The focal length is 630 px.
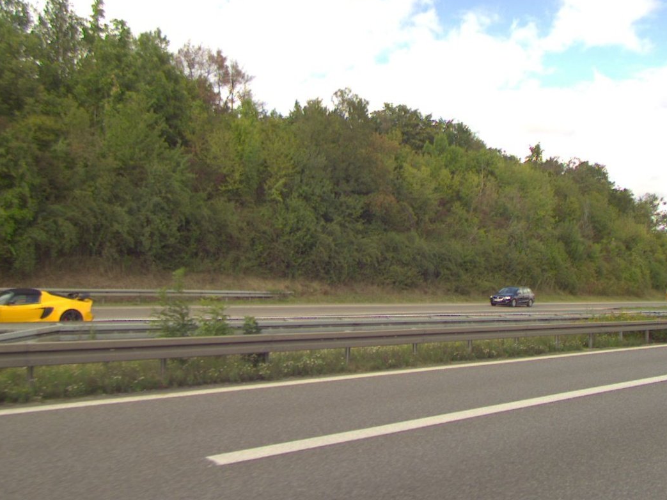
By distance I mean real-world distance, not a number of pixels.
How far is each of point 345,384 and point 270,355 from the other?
2.78 m

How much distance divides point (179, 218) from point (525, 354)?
2511cm

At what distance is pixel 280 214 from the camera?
151ft

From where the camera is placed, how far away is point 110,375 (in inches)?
375

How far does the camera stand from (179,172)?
125 ft

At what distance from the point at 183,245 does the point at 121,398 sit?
29.2m

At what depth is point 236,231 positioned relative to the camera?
39.3 metres

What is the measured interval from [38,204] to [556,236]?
2483 inches

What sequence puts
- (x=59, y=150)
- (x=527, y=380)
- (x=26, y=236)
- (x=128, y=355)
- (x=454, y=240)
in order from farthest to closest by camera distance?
(x=454, y=240) > (x=59, y=150) > (x=26, y=236) > (x=527, y=380) > (x=128, y=355)

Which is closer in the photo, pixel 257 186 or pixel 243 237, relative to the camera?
pixel 243 237

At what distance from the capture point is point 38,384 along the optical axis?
336 inches

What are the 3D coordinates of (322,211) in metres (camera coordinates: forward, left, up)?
(46.40, 0.81, 2.64)

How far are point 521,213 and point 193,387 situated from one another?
2988 inches

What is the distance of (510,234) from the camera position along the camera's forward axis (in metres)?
70.9

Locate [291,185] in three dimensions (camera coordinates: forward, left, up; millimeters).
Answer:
(47174, 3079, 4561)

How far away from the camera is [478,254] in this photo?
2379 inches

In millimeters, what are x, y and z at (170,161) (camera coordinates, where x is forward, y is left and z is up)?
(39286, 10062, 5223)

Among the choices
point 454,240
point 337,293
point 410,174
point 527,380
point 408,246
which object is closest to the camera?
point 527,380

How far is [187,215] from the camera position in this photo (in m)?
37.1

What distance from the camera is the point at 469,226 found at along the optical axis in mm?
71301

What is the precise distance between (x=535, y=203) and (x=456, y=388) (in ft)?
243

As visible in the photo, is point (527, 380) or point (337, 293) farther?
point (337, 293)

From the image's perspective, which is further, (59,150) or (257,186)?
(257,186)
